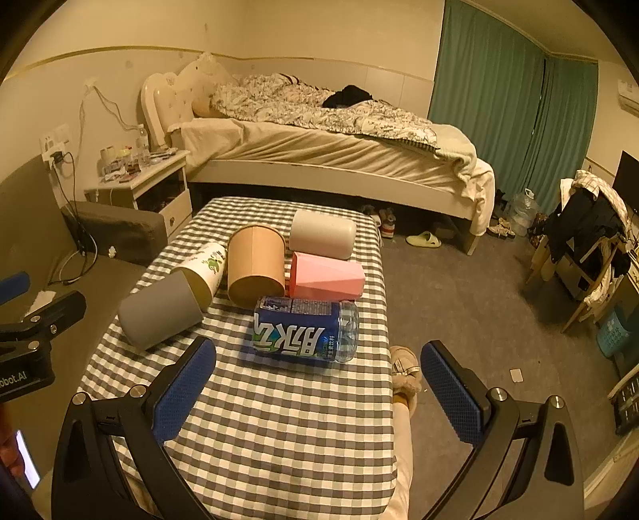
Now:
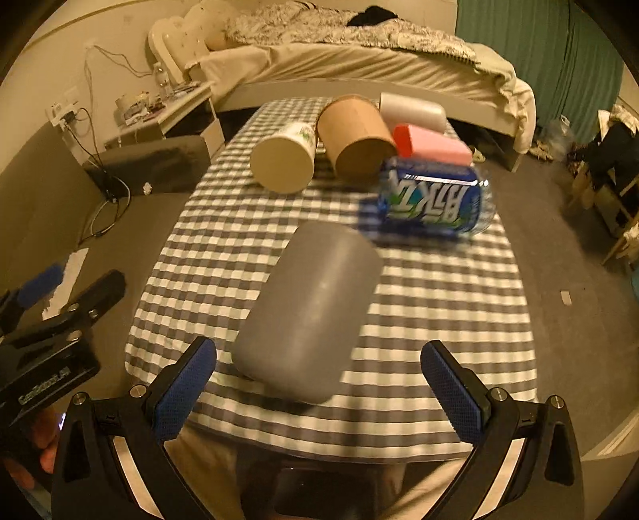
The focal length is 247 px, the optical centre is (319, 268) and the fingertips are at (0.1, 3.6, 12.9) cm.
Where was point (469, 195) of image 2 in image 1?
[324, 335]
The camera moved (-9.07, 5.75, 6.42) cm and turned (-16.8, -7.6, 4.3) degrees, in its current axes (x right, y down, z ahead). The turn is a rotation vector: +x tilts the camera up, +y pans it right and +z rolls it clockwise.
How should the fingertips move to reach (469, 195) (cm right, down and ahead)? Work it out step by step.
Match in image 1: (324, 335)
Lens distortion: too large to triangulate
Depth by eye ~ 18.0 cm
Right of the camera ~ 13.1 cm
Down from the camera ~ -6.4 cm
Offset = (right, down, depth) - fingertips = (13.1, -6.4, 18.0) - (0.1, 3.6, 12.9) = (13.0, -10.0, 5.1) cm
Between the fingers? no
